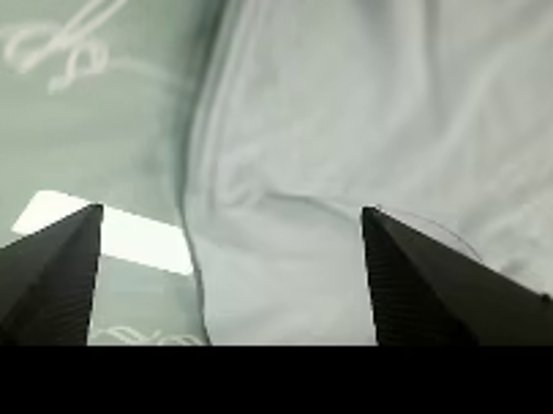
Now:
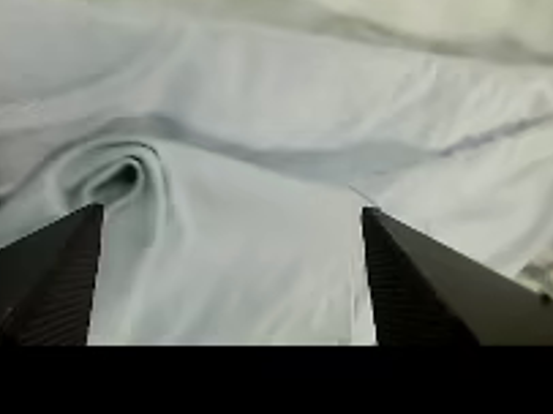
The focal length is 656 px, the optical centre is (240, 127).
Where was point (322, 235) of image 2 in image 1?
out of view
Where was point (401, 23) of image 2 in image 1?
out of view
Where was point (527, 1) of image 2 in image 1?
out of view
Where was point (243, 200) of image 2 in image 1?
out of view
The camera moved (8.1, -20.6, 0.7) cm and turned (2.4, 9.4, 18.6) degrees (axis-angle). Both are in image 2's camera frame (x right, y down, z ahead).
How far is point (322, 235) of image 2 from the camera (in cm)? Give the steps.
Match in image 1: out of view, so can't triangulate
Depth: about 33.2 cm
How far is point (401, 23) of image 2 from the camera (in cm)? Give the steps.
Match in image 1: out of view, so can't triangulate
Depth: about 31.8 cm
